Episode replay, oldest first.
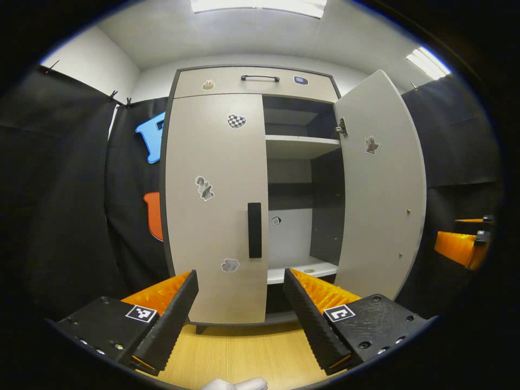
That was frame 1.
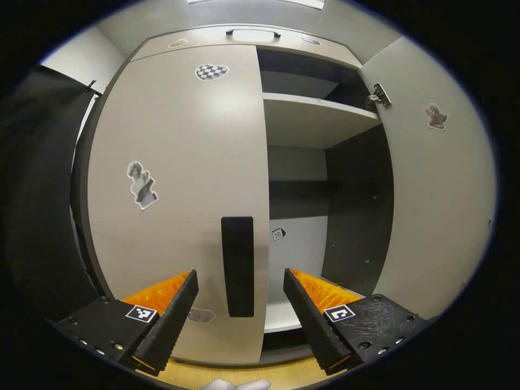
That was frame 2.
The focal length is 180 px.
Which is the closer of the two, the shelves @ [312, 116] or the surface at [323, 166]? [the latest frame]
The shelves @ [312, 116]
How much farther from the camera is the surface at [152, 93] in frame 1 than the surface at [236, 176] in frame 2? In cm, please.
68.0 centimetres
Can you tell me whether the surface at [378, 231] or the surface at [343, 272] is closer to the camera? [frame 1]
The surface at [378, 231]
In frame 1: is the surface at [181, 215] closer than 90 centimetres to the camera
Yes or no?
Yes
